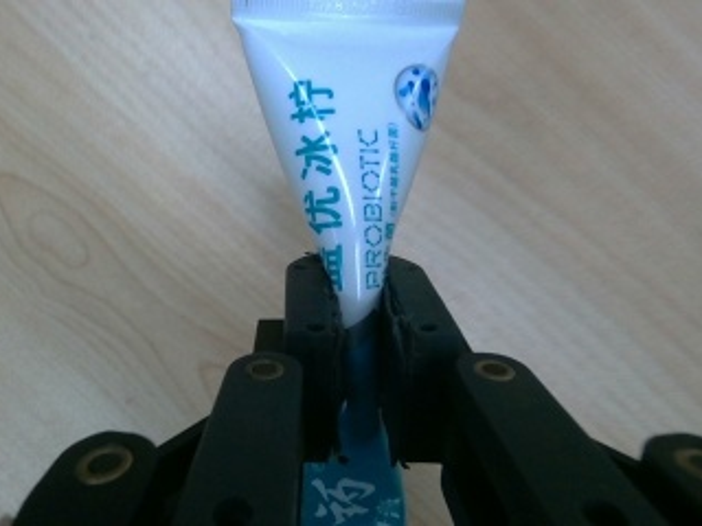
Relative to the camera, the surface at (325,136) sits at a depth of 3.1 in.
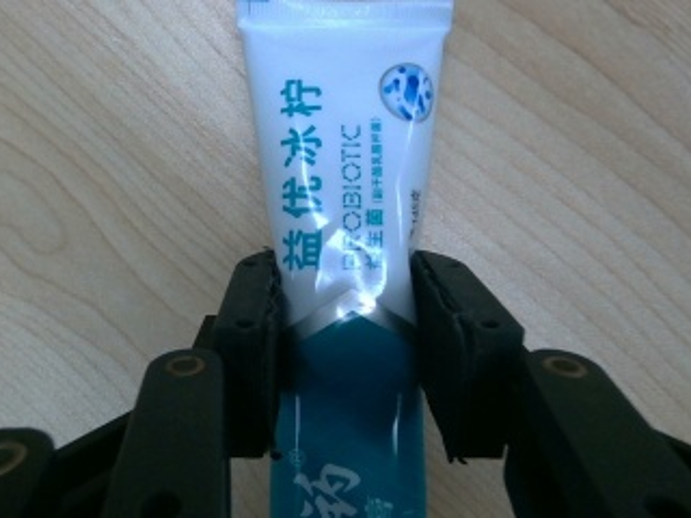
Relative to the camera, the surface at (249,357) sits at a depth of 2.7 in.
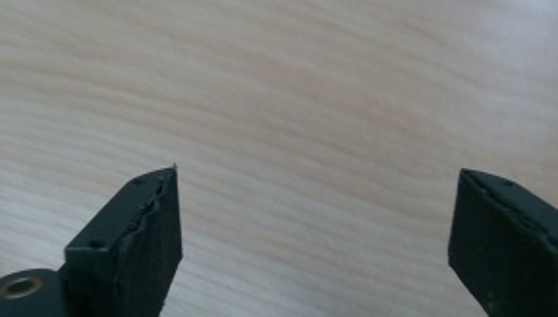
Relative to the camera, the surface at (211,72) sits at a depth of 7.6 in.
